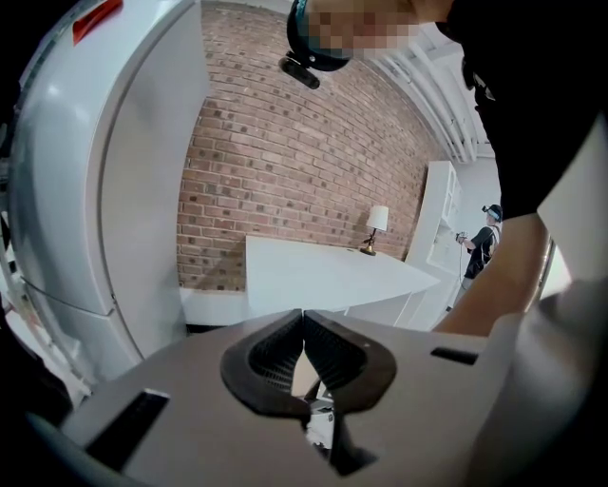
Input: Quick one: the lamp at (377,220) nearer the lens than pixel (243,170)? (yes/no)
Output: No.
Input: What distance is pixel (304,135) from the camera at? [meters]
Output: 0.741 m.
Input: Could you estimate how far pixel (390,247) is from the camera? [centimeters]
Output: 141.8 cm.
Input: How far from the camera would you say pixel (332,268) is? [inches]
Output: 24.7 in.
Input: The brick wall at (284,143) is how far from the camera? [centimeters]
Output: 71.4 cm.
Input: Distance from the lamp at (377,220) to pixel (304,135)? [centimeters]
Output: 77.1 cm.
